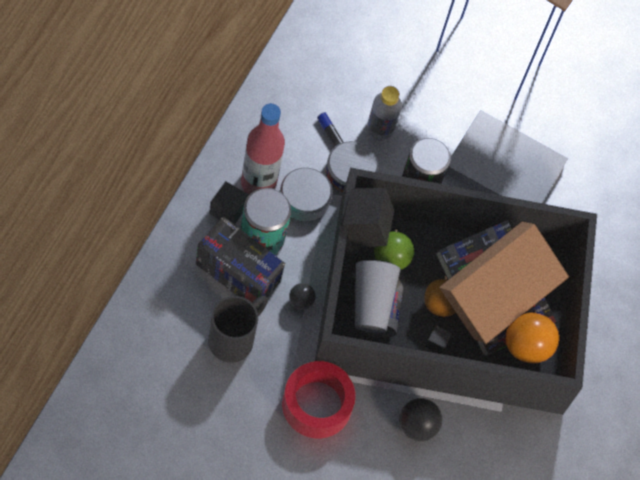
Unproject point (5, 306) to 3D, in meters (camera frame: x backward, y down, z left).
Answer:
(-3.321, 0.131, 0.618)

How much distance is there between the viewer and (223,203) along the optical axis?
106.28 inches

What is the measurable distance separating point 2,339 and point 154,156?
1.655 ft

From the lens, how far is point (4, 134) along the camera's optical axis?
348.4 cm

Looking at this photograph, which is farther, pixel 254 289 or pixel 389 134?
pixel 389 134

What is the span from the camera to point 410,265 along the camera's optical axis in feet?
8.98

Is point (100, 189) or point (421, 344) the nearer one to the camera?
point (421, 344)

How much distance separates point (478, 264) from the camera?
2576 mm

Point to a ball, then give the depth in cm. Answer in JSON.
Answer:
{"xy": [302, 296], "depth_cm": 264.9}

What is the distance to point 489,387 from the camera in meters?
2.60

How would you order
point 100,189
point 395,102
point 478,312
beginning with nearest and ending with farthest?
point 478,312 → point 395,102 → point 100,189

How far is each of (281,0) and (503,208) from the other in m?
1.18

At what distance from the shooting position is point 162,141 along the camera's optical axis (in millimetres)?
3518

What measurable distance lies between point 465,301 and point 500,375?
0.12m

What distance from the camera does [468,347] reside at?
2685 millimetres

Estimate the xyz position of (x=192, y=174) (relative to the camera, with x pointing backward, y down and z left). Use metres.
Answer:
(-2.767, -0.107, 0.209)

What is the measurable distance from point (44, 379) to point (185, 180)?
697mm

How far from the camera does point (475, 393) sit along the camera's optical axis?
8.637 feet
